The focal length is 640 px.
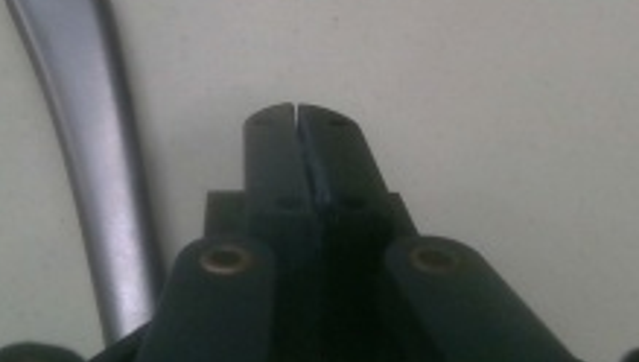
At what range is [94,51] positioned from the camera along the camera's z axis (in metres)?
0.115

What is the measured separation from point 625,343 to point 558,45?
5.9 centimetres

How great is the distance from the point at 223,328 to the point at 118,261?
52 mm

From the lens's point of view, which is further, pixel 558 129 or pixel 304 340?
pixel 558 129

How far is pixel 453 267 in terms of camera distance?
0.074 meters

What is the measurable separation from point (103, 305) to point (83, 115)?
0.034m

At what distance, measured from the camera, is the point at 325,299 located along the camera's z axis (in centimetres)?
7.9

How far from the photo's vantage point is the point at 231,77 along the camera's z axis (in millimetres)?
121

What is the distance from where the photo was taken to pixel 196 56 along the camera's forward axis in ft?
0.395

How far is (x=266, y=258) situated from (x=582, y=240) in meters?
0.076

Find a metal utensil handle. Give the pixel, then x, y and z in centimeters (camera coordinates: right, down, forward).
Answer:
(83, 106), at (-4.4, -1.4, 11.2)

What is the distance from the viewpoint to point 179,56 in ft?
0.392

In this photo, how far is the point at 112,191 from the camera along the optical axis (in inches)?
4.31

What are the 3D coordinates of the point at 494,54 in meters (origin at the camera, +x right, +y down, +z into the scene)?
(0.035, -0.026, 0.134)

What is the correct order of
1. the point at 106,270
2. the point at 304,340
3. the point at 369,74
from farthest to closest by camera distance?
the point at 369,74 > the point at 106,270 > the point at 304,340

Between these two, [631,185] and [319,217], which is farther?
[631,185]

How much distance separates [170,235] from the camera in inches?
4.33

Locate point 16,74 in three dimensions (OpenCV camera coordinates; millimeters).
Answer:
(-57, -20, 112)
